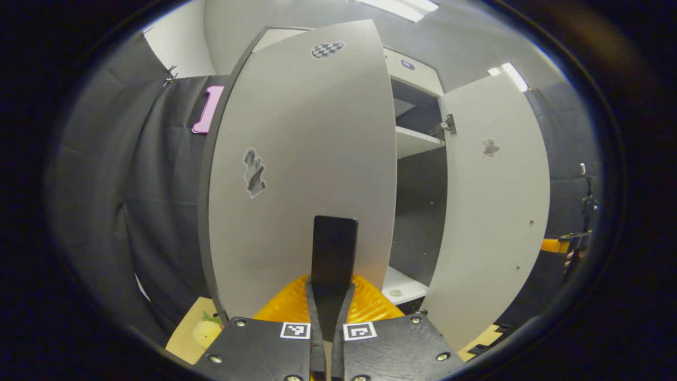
Query: How far is the surface at (461, 127) from me, looking through this camera? A rough figure will do. Answer in a sentence.
Result: The depth of the surface at (461, 127) is 35cm.
Query: what depth is the surface at (380, 68) at
A rough figure will do. Answer in a sentence.
Result: The z-distance from the camera to the surface at (380, 68) is 16cm.
Query: The surface at (437, 281) is how far from the camera? A rough figure will do. Answer in a sentence.
Result: The surface at (437, 281) has a depth from the camera of 39cm.
Query: please estimate depth for the surface at (301, 129)
A rough figure will do. Answer in a sentence.
Result: By my estimate, the surface at (301, 129) is 18cm from the camera.
Query: camera to the surface at (438, 146) distance pls
A rough figure will do. Answer in a sentence.
Result: The distance between the lens and the surface at (438, 146) is 42cm.
Query: Which one is less deep in the scene, the surface at (441, 251) or the surface at (206, 203)? Answer in a sentence.
Result: Of the surface at (441, 251) and the surface at (206, 203), the camera is closer to the surface at (206, 203).
